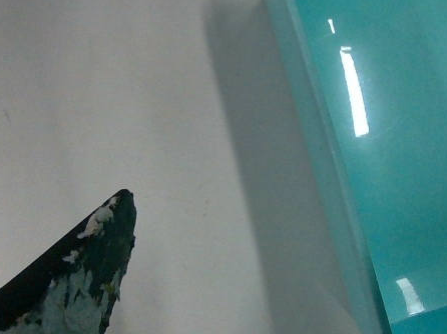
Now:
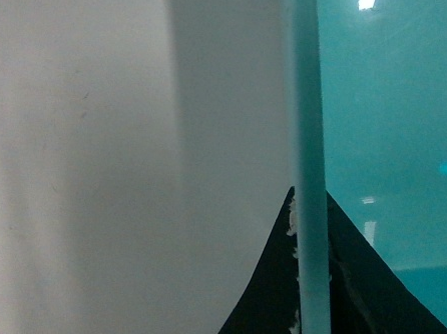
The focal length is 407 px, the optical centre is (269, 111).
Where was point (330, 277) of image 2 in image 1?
on the gripper
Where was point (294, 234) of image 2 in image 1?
on the gripper
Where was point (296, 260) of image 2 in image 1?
on the gripper
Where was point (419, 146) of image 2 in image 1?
[396, 219]
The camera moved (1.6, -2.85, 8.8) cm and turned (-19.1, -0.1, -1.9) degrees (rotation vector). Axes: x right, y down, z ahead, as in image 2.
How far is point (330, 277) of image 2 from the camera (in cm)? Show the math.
Same point in image 1: it moves with the camera, so can't triangulate
Depth ≈ 7.9 cm
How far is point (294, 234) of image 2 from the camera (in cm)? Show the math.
Same point in image 1: it moves with the camera, so can't triangulate
Depth ≈ 7.8 cm
